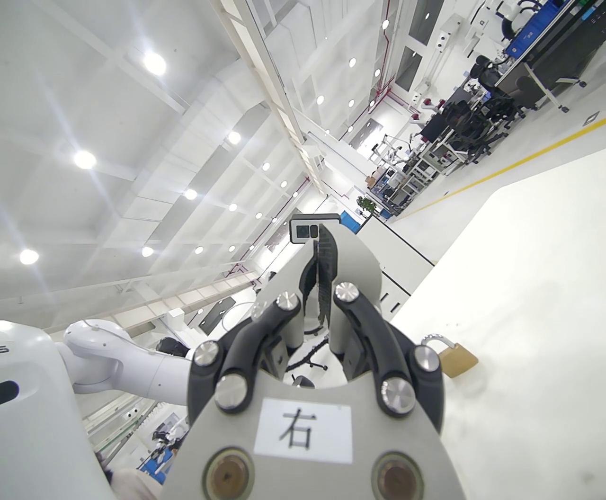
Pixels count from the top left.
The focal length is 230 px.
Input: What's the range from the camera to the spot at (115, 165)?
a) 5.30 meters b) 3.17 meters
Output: b
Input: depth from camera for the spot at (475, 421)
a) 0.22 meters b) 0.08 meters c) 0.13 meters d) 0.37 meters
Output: a
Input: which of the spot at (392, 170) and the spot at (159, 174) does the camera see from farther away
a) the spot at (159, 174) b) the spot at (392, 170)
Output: b
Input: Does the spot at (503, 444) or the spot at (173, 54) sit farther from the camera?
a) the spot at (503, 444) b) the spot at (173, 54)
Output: b
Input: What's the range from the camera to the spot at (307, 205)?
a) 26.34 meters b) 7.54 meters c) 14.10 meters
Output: b
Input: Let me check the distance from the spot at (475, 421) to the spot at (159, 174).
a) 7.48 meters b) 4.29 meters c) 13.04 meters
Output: b
